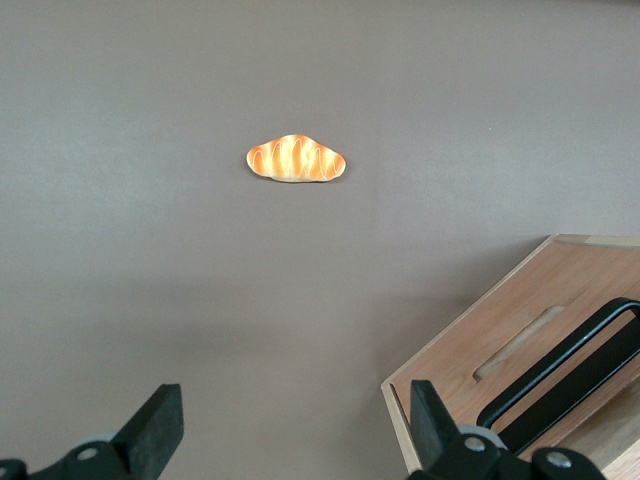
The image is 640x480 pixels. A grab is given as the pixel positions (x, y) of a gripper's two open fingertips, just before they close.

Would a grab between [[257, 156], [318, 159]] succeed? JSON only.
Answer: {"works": false, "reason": "too_narrow"}

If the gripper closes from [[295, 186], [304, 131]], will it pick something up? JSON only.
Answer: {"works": true}

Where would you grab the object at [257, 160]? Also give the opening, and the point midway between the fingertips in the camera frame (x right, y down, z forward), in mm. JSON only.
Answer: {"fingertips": [[291, 128], [293, 187]], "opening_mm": 84, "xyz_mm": [-43, -125, 555]}

